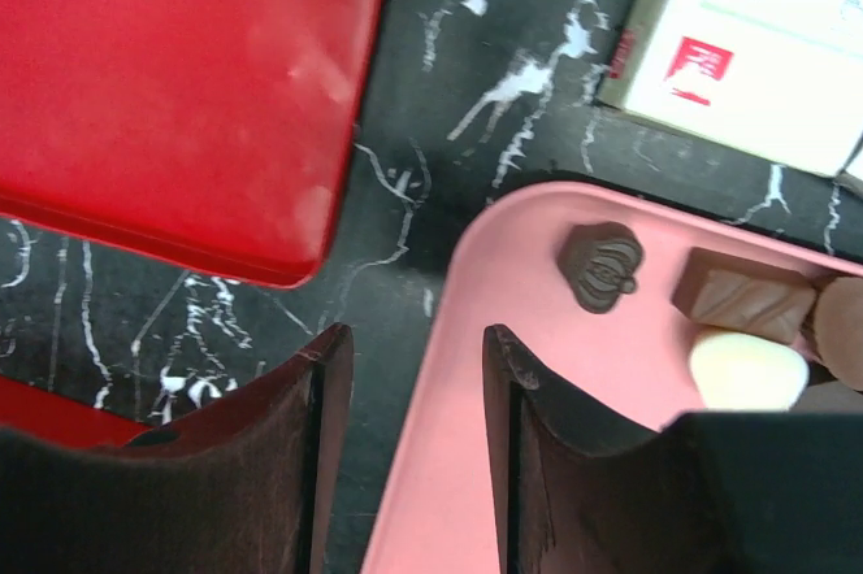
### Sweeping across the image from its left edge, which of the red lid at (128, 83) or the dark brown chocolate at (744, 295) would the gripper draw level with first?
the red lid

### To push the dark brown chocolate at (744, 295) off the nearer of the photo's left and right edges, which side of it do I poke, left or right?
left

### Which edge of the image, right or left, should be trimmed inward to remove the pale round chocolate at (862, 330) while keeping the red lid at (128, 83)?
right

### Imagine arms parked at each side of the frame. Which arm, right or left, would need to stretch more to reach the pale round chocolate at (862, 330)?
left

